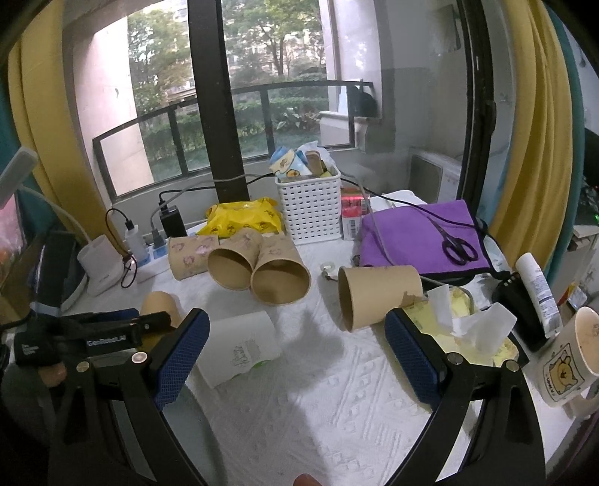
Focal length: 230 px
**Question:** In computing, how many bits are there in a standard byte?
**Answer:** Eight bits

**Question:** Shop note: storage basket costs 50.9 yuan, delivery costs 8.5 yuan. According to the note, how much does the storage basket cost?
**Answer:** The storage basket costs 50.9 yuan.

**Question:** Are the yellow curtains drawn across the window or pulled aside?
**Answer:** The yellow curtains are pulled aside.

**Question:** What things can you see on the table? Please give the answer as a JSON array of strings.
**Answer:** ["paper cups", "white basket", "yellow bag", "purple cloth", "scissors", "tissues", "white bottle", "cup with a bear picture"]

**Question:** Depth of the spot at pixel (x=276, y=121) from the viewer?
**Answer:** 442mm

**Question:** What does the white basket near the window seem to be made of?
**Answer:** Plastic

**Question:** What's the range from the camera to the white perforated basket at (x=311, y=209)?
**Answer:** 356mm

